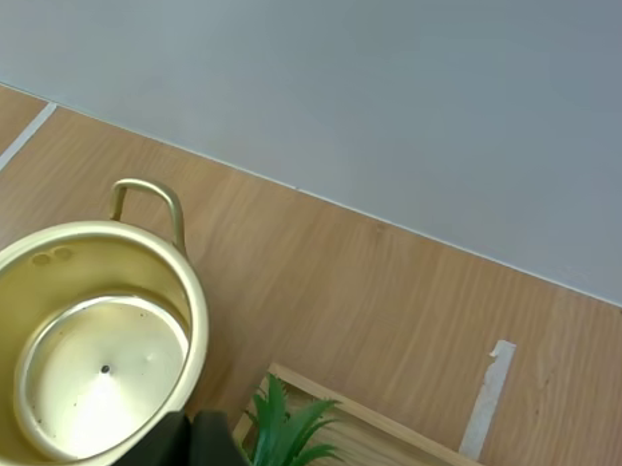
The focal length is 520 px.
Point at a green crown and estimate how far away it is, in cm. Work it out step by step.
Location: (286, 438)
Opposite edges: (255, 429), (333, 450)
Apparent span = sqrt((333 - 255)^2 + (450 - 429)^2) = 81 px
Physical span: about 4.3 cm
Distance = focal length * physical span / apparent span = 520 * 4.3 / 81 = 27.6 cm
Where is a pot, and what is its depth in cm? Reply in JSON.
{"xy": [60, 363], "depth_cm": 36.6}
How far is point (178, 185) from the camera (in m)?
0.442
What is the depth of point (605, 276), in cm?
33.7
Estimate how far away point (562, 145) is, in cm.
26.9
